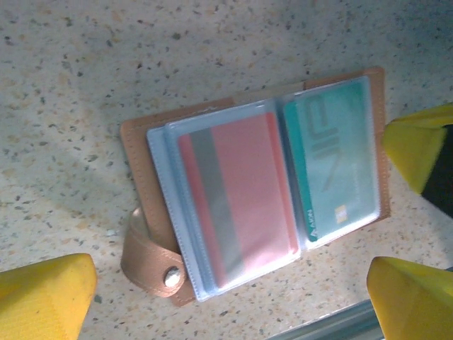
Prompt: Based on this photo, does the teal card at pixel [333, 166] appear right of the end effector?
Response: Yes

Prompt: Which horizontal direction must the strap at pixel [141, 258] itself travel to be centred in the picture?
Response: Right

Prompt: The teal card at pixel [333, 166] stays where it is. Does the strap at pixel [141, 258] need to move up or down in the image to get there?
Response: Up

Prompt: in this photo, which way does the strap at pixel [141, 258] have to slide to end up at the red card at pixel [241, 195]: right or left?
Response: Right

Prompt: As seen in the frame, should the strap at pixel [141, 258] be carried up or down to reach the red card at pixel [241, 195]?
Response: Up

